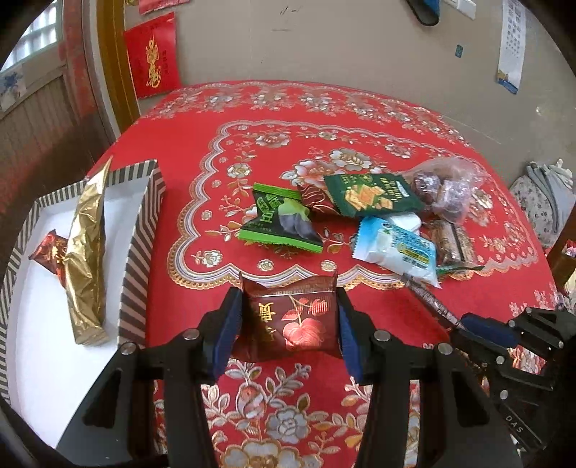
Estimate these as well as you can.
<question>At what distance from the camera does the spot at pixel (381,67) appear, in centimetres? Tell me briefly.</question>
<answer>The spot at pixel (381,67) appears at a camera distance of 45.5 cm.</answer>
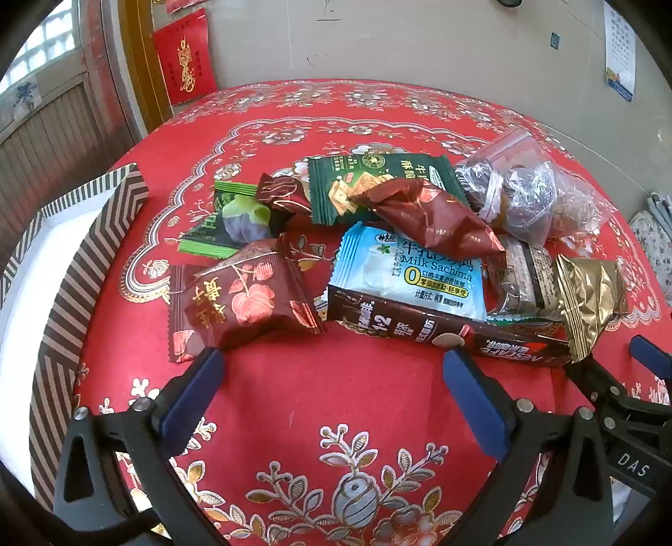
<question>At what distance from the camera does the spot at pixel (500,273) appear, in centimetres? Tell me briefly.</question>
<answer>The spot at pixel (500,273) appears at a camera distance of 11.7 cm.</answer>
